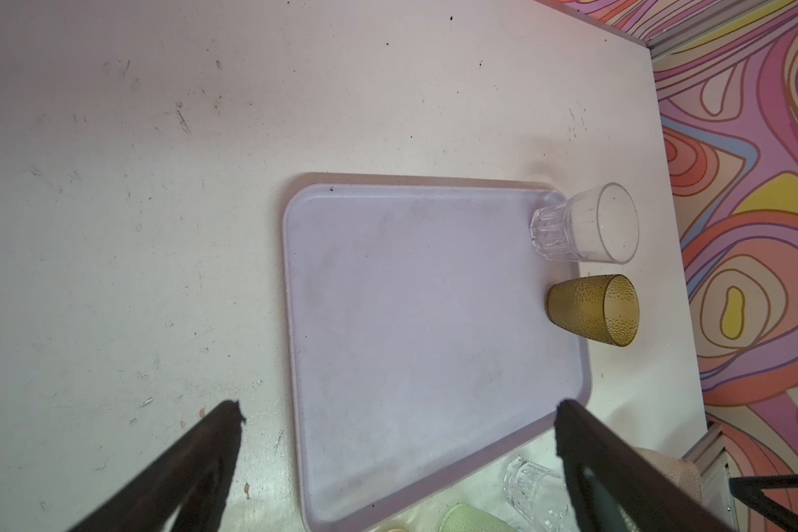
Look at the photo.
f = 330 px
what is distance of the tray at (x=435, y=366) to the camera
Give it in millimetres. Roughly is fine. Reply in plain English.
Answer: In camera coordinates, the tray has a depth of 323 mm.
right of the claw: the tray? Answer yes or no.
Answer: yes
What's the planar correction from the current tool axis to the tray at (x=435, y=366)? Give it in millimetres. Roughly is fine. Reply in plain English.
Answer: The sideways and vertical offset from the gripper's axis to the tray at (x=435, y=366) is 39 mm right and 165 mm down.
